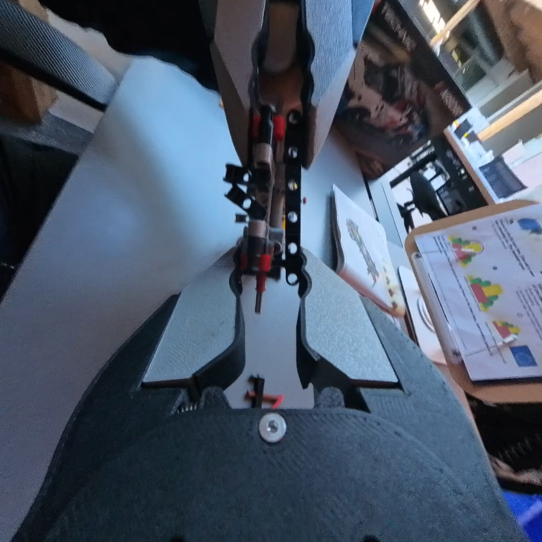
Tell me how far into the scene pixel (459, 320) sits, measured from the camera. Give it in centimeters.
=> I'd say 40.9 cm.
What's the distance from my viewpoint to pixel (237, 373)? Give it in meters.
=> The camera is 0.078 m from pixel (237, 373).
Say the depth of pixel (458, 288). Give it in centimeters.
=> 42.7 cm.
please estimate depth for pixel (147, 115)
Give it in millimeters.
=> 306 mm or so.
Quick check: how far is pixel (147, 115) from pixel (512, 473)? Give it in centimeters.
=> 247.6 cm or so.
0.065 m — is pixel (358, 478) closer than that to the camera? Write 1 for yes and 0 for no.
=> 1
